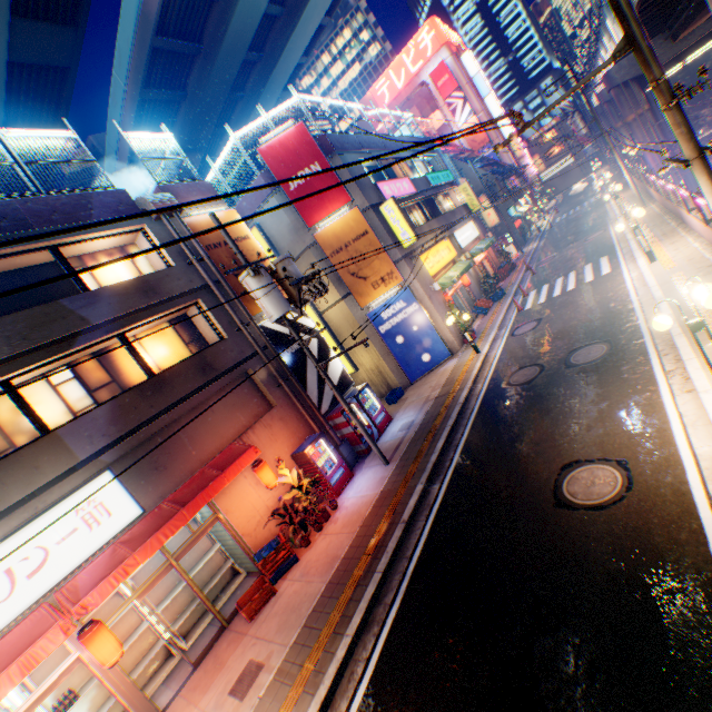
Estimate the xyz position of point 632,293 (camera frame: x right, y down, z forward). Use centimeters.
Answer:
(1023, -233, 1317)

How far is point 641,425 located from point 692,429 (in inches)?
34.9

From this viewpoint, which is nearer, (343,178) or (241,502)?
(241,502)

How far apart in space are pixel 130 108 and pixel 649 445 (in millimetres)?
34016

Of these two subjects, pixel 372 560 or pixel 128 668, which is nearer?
pixel 372 560

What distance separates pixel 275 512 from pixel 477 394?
27.1 feet

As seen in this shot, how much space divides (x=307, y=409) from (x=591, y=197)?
45048 mm

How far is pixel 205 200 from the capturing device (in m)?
3.53

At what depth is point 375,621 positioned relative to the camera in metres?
7.13

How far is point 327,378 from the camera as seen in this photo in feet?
38.9

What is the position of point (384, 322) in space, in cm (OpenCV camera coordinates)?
(144, -173, 1812)

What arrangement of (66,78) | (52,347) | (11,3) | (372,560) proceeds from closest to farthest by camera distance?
(372,560) < (52,347) < (11,3) < (66,78)

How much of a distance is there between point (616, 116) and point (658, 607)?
54.3m

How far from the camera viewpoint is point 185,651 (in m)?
9.79

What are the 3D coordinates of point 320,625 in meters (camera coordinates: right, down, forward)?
(-0.75, 5.78, 7.62)

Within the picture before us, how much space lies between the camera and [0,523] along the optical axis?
7402 millimetres

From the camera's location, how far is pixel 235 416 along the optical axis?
1209 cm

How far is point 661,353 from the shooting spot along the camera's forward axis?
30.0ft

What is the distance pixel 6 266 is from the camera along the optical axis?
31.9ft

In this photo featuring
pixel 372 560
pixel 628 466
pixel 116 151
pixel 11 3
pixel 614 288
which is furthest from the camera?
pixel 116 151

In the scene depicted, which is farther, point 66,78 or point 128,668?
point 66,78

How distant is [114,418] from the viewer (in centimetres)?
944

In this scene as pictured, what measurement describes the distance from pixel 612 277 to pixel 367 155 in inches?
546
